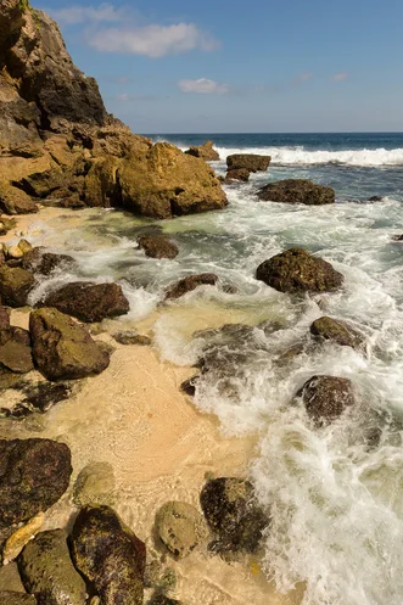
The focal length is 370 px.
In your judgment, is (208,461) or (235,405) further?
(235,405)

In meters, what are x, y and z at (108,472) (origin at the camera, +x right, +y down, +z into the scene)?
(-0.92, 1.69, 3.77)

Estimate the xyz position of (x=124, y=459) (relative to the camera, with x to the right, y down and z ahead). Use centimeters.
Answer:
(-80, 164, 396)

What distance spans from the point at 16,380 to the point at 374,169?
31750mm

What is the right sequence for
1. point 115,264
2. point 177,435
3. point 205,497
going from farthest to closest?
point 115,264
point 177,435
point 205,497

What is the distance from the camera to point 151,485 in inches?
145

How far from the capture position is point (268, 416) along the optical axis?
451 centimetres

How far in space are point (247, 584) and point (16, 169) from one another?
1608 centimetres

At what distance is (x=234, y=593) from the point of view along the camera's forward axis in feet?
9.65

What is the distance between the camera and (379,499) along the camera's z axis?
360cm

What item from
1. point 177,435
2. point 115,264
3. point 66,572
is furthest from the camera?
point 115,264

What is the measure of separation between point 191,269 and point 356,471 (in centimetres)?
598

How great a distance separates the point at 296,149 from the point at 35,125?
41.3 meters

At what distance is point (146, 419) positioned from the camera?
4.51 meters

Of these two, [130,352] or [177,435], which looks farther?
[130,352]

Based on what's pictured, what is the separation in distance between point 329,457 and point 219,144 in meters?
76.8

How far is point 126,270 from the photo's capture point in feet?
28.5

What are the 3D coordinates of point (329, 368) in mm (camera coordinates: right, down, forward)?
(1794, 917, 5330)

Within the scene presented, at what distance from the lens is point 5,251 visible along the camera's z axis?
8.73 metres

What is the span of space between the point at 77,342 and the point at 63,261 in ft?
12.7

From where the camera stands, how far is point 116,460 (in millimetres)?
3938

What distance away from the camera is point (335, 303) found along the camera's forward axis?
7241 mm

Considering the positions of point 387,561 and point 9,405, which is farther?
point 9,405
